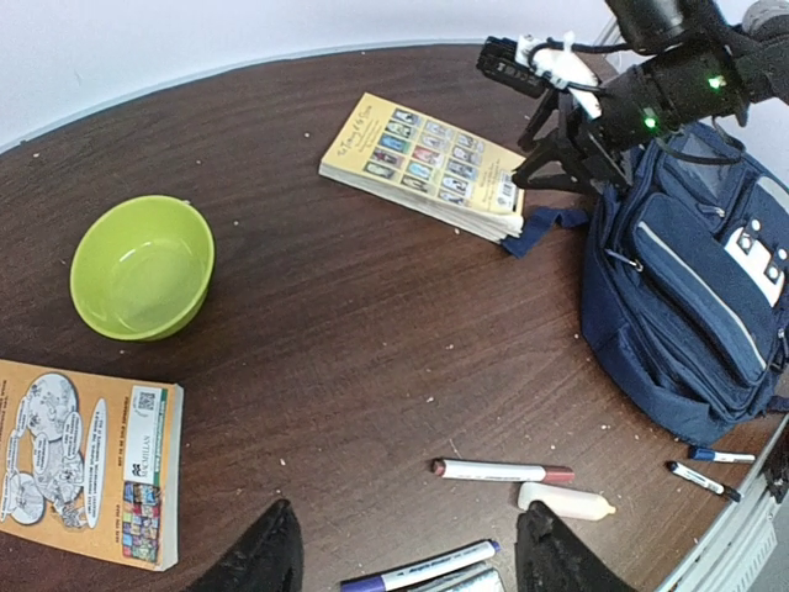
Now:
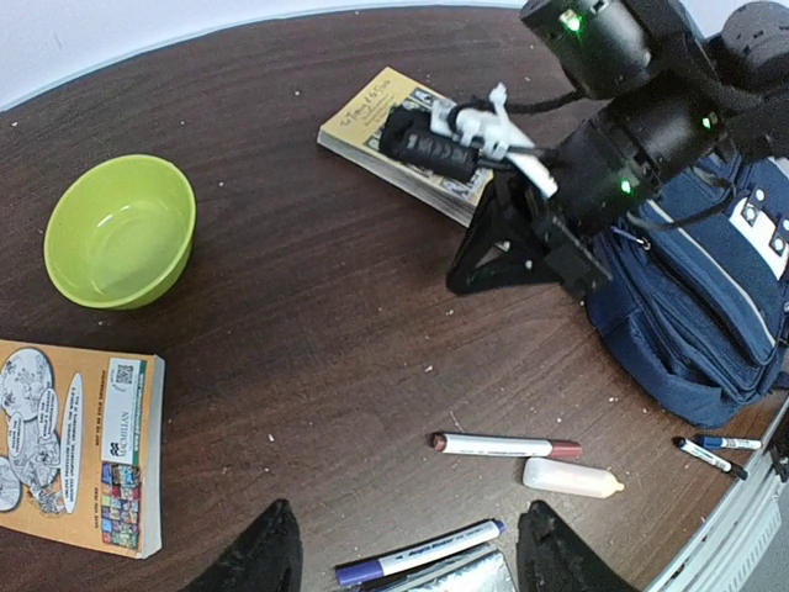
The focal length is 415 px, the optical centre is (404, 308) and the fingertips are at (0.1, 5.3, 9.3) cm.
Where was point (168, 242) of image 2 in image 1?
[188, 278]
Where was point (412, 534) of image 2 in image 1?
[413, 553]
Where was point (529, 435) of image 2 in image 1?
[524, 462]
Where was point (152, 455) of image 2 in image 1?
[171, 476]
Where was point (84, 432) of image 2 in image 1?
[107, 453]
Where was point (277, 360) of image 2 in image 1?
[288, 391]
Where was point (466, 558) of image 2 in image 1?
[463, 575]
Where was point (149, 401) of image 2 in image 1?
[170, 426]
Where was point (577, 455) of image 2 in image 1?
[570, 480]
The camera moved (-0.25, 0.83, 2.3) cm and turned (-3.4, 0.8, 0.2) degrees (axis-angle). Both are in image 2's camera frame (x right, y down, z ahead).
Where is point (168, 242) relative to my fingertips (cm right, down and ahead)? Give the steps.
Same point in image 1: (188, 278)
Lens distortion: too large to triangulate
Depth by eye: about 26.7 cm
Right of the camera: about -17.3 cm
Down from the camera: about -4.8 cm
Offset = (right, down, depth) - fingertips = (-17.3, -4.8, 26.7) - (0.1, 5.3, 9.3) = (-17.4, -10.1, 17.4) cm
Between the fingers? no
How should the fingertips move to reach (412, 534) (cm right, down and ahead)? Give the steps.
Same point in image 1: (413, 553)
Lens distortion: too large to triangulate
Depth by eye: about 25.8 cm
Right of the camera: about 0.5 cm
Down from the camera: about 15.6 cm
Offset = (right, down, depth) - fingertips = (0.5, 15.6, 25.8) - (0.1, 5.3, 9.3) = (0.4, 10.3, 16.5) cm
Between the fingers? no
